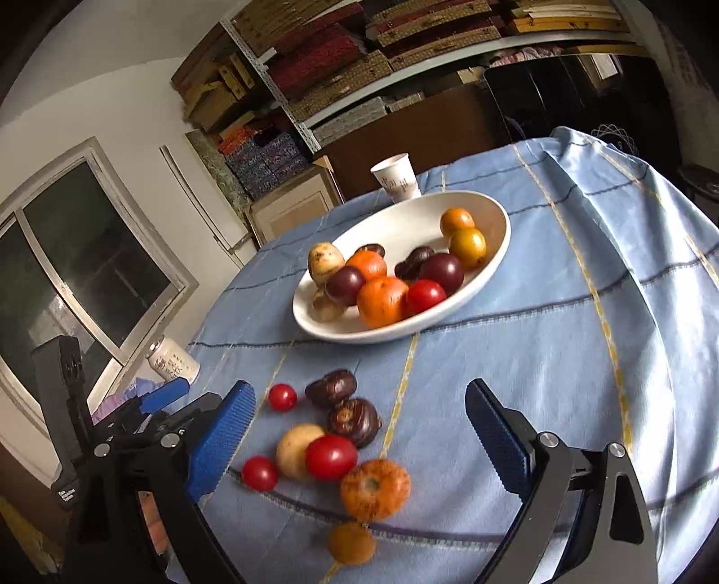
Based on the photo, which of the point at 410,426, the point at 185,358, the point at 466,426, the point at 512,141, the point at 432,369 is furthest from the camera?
the point at 512,141

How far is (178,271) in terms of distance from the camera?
129.1 centimetres

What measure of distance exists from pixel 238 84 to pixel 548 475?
1.843 meters

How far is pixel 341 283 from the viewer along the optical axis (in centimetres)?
25.1

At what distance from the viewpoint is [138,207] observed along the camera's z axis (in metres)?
1.039

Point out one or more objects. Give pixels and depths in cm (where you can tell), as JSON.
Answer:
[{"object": "small red tomato", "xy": [282, 396], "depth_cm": 23.2}, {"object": "paper cup", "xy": [398, 175], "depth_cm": 42.9}, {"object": "ribbed orange fruit", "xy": [375, 488], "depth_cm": 12.8}, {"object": "dark plum", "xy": [345, 285], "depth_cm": 25.0}, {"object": "white oval bowl", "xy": [490, 252]}, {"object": "tan round fruit", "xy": [293, 449], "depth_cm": 17.0}]

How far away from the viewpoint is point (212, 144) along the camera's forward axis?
1390mm

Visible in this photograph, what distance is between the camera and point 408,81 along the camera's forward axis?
98.5 centimetres

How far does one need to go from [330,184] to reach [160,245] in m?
0.978

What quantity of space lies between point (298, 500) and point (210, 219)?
1649mm

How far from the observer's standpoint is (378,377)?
22.4 cm

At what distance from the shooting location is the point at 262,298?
0.484m

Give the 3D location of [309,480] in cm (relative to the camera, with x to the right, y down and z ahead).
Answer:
(-3.6, 12.1, 16.4)

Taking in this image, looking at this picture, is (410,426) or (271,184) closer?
(410,426)

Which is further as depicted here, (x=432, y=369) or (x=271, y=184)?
(x=271, y=184)

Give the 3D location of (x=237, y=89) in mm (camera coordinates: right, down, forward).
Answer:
(-712, -1250, 1107)

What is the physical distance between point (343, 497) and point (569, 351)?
0.170m

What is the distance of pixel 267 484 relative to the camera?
17.2 centimetres
